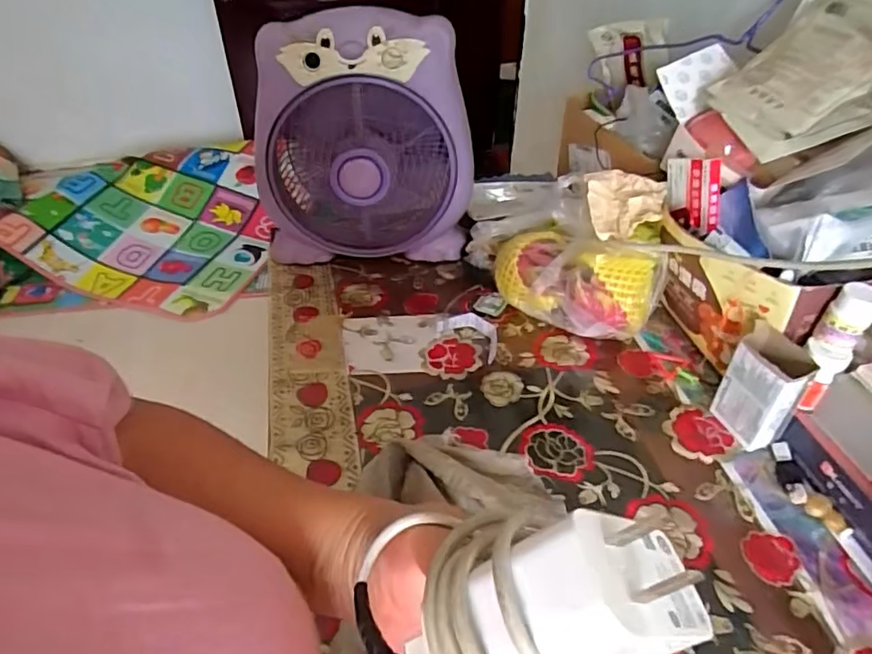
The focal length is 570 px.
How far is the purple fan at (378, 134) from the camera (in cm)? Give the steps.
Endpoints: (363, 5), (363, 258)
Physical size ≈ 38.1 cm
Size in pixels = 258 − 5 = 253 px
Distance = focal length × physical size / size in pixels = 570 × 38.1 / 253 = 85.8 cm
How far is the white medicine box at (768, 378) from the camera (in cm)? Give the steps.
Endpoints: (793, 342), (739, 446)
Physical size ≈ 12.3 cm
Size in pixels = √((793 − 739)² + (446 − 342)²) = 117 px
Distance = focal length × physical size / size in pixels = 570 × 12.3 / 117 = 59.9 cm
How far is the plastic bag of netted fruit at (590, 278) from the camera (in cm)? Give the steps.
Endpoints: (493, 266), (658, 299)
Physical size ≈ 22.0 cm
Size in pixels = √((658 − 493)² + (299 − 266)²) = 168 px
Distance = focal length × physical size / size in pixels = 570 × 22.0 / 168 = 74.6 cm
